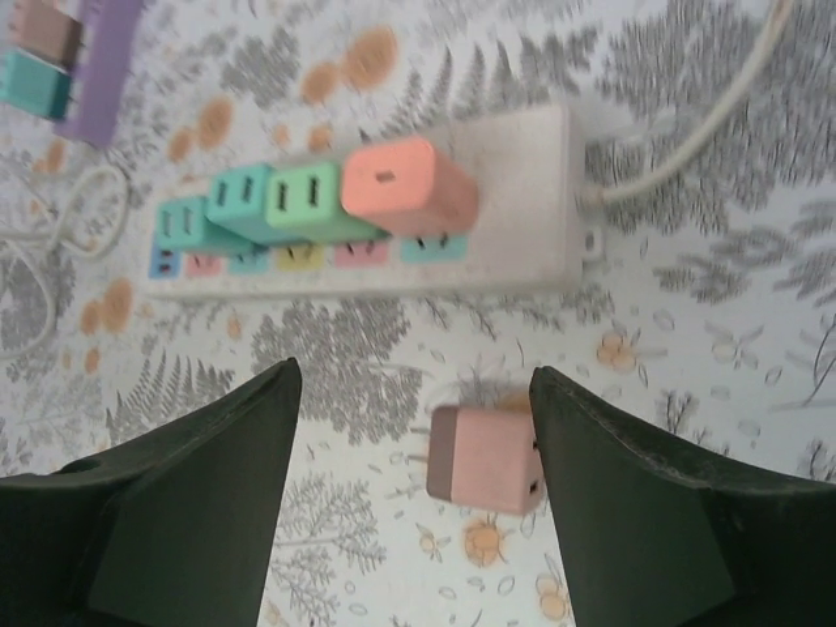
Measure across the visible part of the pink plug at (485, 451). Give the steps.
True size ≈ 4.0 cm
Edges: (478, 506), (491, 409)
Size in the image = √((491 − 478)² + (506 − 409)²) = 98 px
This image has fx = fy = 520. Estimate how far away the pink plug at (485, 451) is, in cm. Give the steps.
Distance from the camera = focal length × true size ÷ size in the image = 520 × 4.0 ÷ 98 = 21.2 cm
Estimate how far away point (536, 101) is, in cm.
25.0
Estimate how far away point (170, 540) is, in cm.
7.4
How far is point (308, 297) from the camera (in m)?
0.29
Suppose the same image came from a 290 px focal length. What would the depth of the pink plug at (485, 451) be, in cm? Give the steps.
Distance from the camera = focal length × true size ÷ size in the image = 290 × 4.0 ÷ 98 = 11.8 cm
